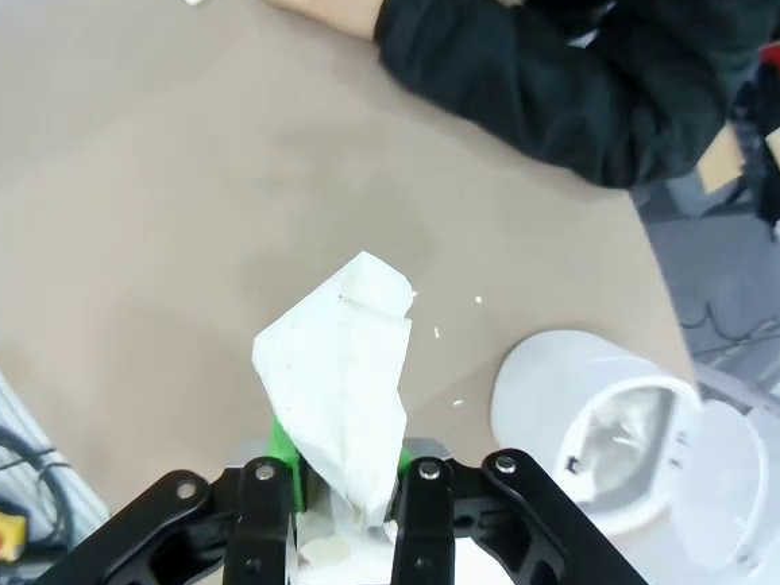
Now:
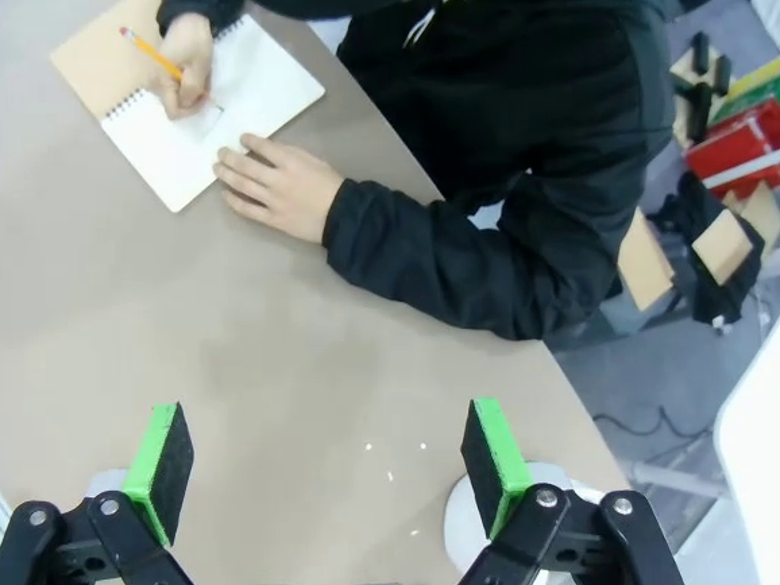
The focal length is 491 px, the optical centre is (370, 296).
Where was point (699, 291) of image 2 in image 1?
[767, 188]
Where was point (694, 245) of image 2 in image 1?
[767, 139]
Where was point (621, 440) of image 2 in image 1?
hidden
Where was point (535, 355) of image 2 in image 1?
[618, 209]
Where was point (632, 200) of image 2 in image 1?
[755, 42]
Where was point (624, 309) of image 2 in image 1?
[691, 189]
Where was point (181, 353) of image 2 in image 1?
[192, 171]
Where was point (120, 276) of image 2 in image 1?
[124, 83]
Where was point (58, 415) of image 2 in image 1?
[47, 252]
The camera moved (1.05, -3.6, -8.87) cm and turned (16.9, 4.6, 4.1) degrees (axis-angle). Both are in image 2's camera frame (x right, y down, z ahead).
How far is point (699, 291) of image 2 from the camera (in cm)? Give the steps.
Match in image 1: (767, 188)
Lens distortion: too large to triangulate
Depth by eye ≈ 115.6 cm
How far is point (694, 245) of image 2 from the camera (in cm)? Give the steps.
Match in image 1: (767, 139)
Lens distortion: too large to triangulate
Depth by eye ≈ 112.7 cm
